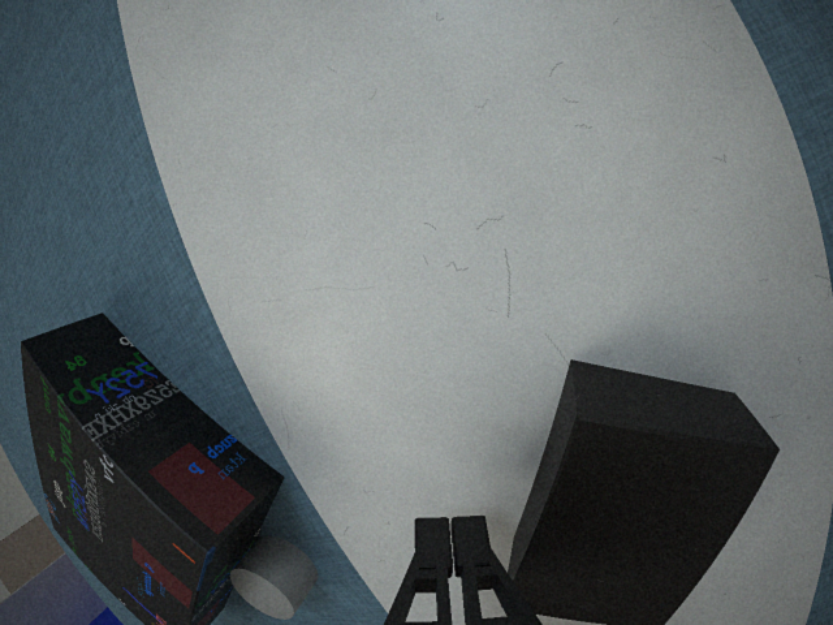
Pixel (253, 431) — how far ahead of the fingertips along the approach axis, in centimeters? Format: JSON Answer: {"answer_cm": 5.0}
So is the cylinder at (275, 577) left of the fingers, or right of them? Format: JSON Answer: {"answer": "left"}
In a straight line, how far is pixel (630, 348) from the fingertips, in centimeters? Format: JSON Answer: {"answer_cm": 7.3}
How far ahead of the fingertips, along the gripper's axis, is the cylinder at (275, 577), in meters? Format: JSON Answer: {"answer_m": 0.018}
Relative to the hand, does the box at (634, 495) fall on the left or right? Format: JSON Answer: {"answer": "right"}
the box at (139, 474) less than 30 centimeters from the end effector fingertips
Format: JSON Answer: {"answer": true}
